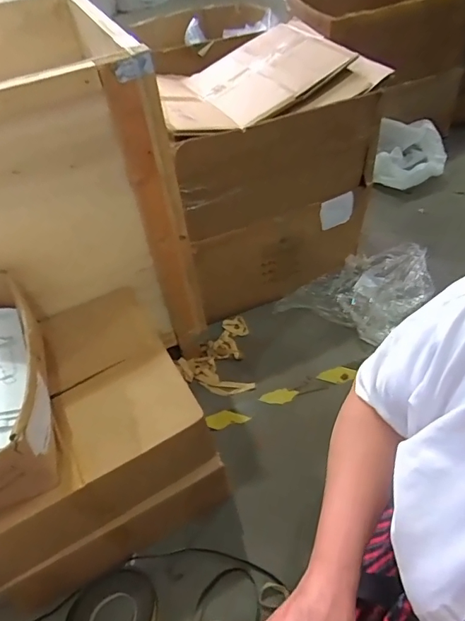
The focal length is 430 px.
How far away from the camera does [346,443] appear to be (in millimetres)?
369

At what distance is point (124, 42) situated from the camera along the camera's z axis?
2.305 feet

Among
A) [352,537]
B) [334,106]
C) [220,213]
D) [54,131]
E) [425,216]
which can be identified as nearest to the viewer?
[352,537]

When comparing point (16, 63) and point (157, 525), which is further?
point (16, 63)

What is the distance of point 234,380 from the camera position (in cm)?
111.3

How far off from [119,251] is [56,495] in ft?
1.473

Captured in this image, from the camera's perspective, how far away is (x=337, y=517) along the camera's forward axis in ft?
1.112

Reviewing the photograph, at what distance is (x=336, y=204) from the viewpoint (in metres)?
1.148

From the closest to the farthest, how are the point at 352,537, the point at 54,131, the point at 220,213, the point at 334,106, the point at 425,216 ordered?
1. the point at 352,537
2. the point at 54,131
3. the point at 334,106
4. the point at 220,213
5. the point at 425,216

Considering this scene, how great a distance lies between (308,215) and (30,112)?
72.1 cm

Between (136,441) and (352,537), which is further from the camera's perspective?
(136,441)

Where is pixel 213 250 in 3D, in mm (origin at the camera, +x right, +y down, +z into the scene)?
(-47, -152, 1076)

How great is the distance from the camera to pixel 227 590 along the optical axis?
2.674 ft

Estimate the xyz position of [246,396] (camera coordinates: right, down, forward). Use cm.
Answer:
(3.7, 21.7, 108.3)

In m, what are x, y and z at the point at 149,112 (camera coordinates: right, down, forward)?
(-0.131, -0.313, 0.677)

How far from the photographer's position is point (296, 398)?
1.079m

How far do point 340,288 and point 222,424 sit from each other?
55.7cm

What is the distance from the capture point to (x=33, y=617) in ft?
2.601

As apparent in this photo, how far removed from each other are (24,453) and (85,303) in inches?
15.36

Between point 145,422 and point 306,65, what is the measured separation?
3.086 ft

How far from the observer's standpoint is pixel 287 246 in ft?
3.815

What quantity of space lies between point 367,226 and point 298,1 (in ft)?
3.096

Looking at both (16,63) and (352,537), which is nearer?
(352,537)
